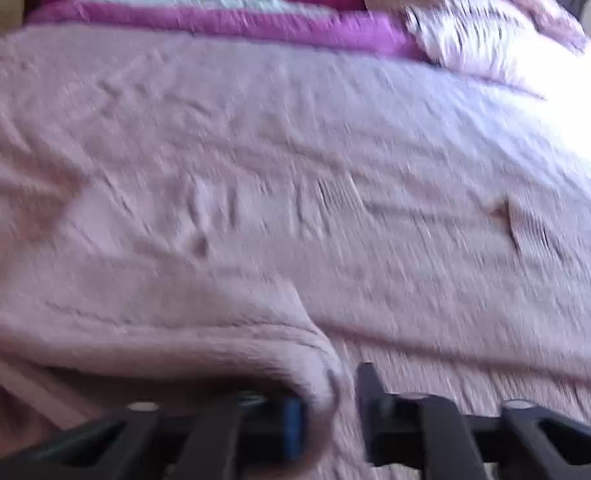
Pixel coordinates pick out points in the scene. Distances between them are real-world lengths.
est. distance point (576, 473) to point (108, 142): 0.445 meters.
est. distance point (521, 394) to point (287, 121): 0.401 meters.
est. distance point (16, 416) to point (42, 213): 0.165 meters.
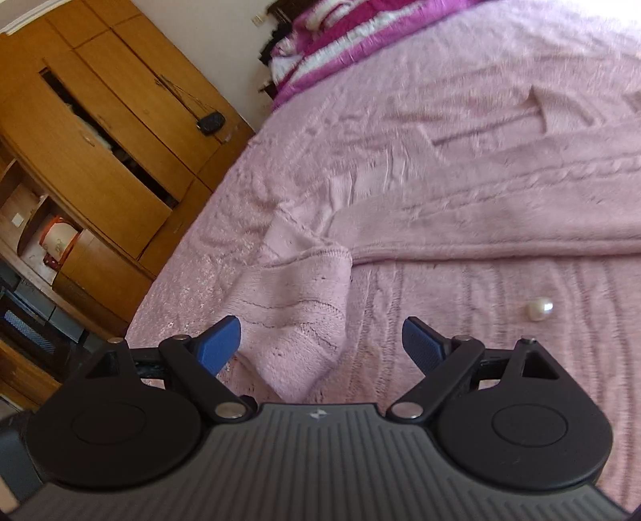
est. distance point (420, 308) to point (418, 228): 0.072 meters.
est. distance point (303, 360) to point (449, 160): 0.223 meters.
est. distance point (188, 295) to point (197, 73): 2.454 meters.
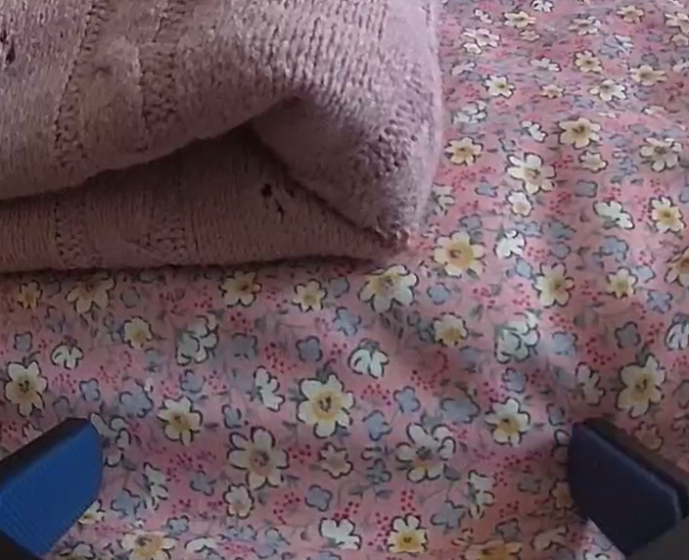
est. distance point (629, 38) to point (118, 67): 0.162 meters.
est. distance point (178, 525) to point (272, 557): 0.023 meters.
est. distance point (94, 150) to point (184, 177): 0.023 meters.
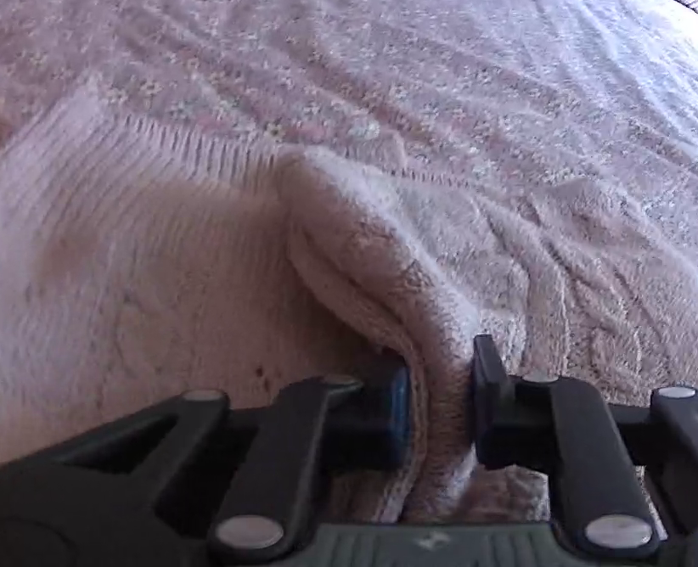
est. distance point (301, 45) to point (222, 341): 0.268 meters.
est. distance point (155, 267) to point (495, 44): 0.397 meters.
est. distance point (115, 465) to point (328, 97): 0.284 meters.
